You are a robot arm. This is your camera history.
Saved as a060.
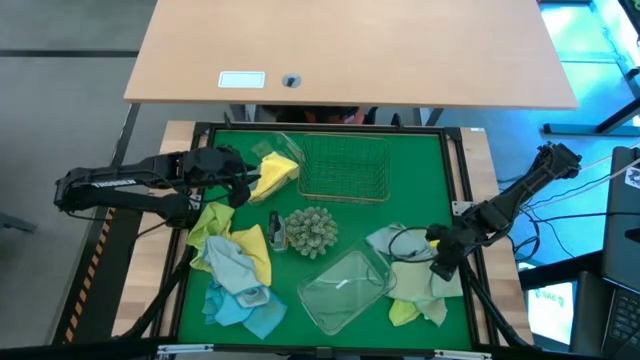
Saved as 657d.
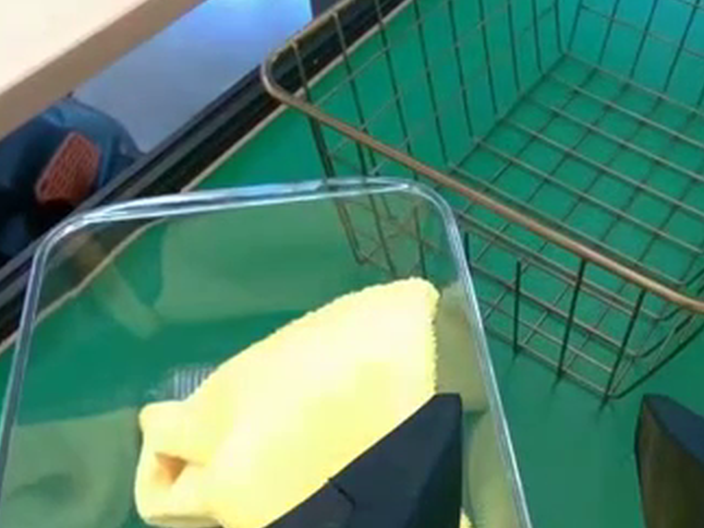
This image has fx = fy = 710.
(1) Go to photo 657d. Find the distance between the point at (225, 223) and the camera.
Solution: 309 millimeters
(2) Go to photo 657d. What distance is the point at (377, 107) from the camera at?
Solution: 489 millimeters
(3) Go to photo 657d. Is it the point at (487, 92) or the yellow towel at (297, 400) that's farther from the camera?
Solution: the point at (487, 92)
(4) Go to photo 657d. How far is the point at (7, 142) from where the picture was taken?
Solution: 960 millimeters
